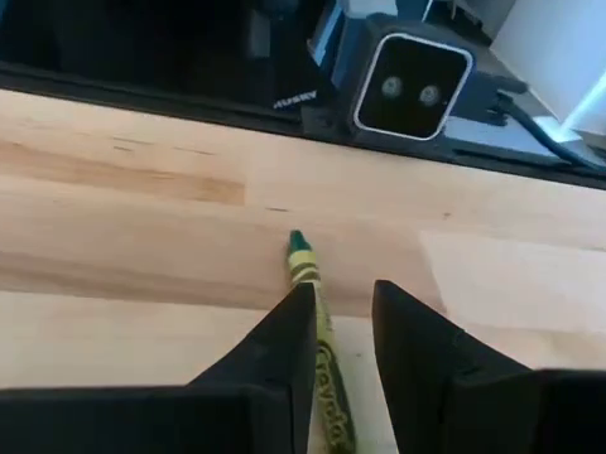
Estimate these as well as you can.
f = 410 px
[INFO] the point at x=544, y=32 distance from lens: 1.964 meters
[INFO] range the green crayon @ x=327, y=370 to the point at x=527, y=357: 0.072 meters
[INFO] est. distance the point at x=544, y=32 to the point at x=599, y=107: 0.454 meters
[INFO] point-to-point distance the point at x=559, y=358–the point at x=360, y=296: 0.071 meters
